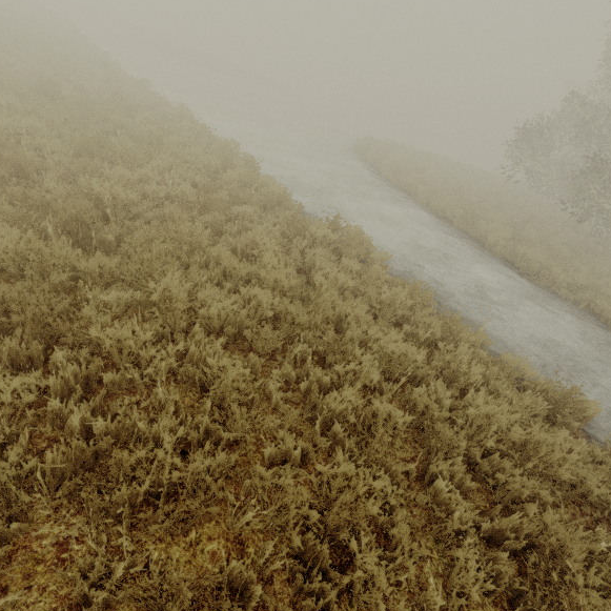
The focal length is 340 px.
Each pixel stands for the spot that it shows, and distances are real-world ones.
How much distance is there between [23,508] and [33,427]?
714 mm

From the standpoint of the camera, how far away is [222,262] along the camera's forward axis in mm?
5211

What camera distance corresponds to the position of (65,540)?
2.42 m

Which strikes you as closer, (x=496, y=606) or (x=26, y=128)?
(x=496, y=606)

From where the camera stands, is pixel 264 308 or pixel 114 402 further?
pixel 264 308

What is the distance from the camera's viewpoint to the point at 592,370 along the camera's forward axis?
7.14 meters

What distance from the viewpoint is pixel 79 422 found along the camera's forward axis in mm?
2857

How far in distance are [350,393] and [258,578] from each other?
1.94 m

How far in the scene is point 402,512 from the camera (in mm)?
3028

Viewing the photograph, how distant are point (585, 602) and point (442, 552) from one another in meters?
1.03

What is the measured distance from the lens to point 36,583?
220cm

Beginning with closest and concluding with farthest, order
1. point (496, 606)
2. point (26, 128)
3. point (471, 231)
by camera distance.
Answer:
point (496, 606) → point (26, 128) → point (471, 231)

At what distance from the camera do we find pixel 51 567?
2174 mm

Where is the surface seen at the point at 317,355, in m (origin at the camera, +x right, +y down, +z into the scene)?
(0.17, 0.73, 4.85)

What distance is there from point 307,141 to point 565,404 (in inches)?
773

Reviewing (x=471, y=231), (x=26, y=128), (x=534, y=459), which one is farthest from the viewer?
(x=471, y=231)

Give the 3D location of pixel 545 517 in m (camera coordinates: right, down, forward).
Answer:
(2.24, 1.99, 3.10)

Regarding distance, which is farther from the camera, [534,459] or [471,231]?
[471,231]

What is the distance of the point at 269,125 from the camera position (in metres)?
21.6

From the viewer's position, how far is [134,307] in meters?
4.51

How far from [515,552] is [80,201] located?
23.8ft

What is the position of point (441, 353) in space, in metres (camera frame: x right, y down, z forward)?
(2.16, 0.77, 5.33)
